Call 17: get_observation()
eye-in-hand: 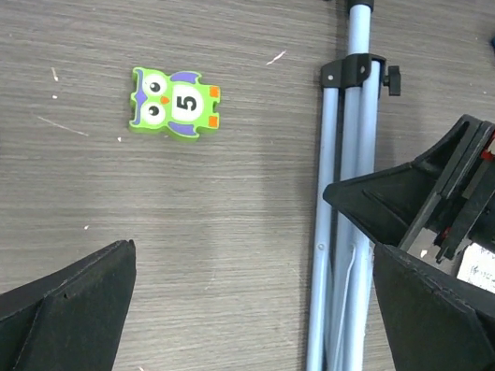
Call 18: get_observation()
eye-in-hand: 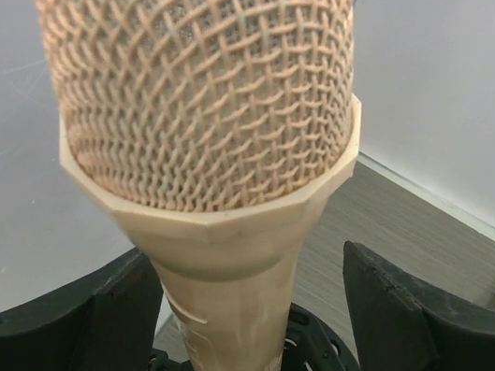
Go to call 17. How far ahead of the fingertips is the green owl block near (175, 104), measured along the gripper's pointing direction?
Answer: 179 mm.
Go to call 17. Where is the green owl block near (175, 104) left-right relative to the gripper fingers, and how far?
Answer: Left 63 mm.
